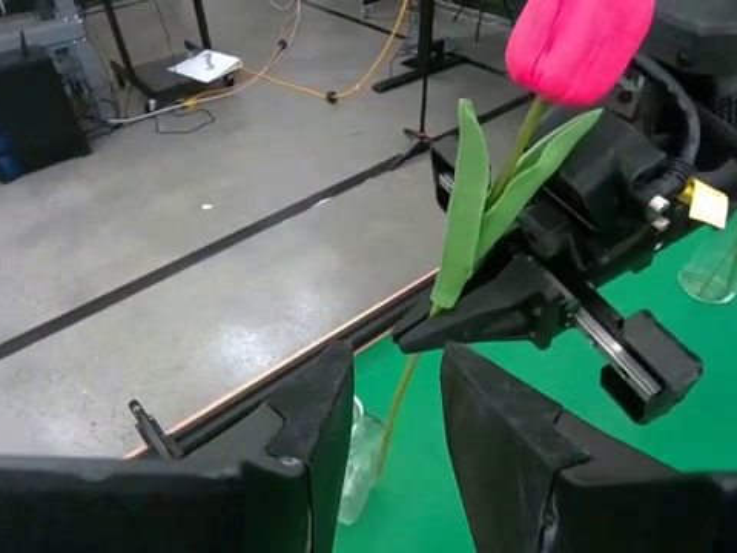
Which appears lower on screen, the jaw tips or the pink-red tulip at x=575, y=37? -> the jaw tips
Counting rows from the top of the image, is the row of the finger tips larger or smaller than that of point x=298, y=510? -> smaller
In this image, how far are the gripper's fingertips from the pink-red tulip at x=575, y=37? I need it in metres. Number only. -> 0.12
